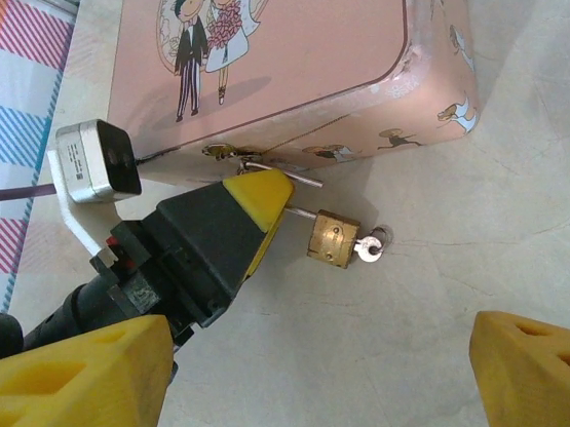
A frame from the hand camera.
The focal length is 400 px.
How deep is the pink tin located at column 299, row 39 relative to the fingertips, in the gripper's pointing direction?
Around 12.9 cm.
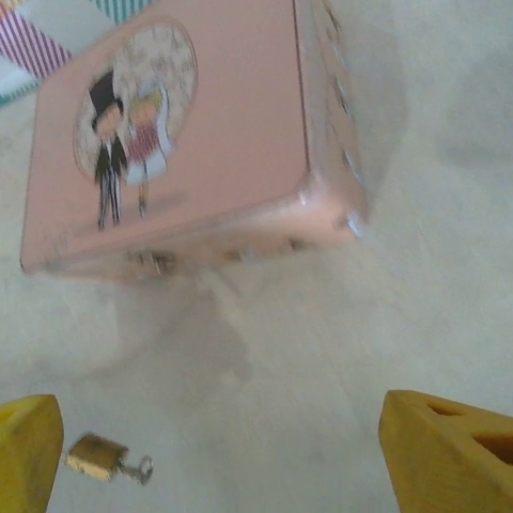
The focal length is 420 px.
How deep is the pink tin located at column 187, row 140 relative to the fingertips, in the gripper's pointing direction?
Around 18.0 cm.
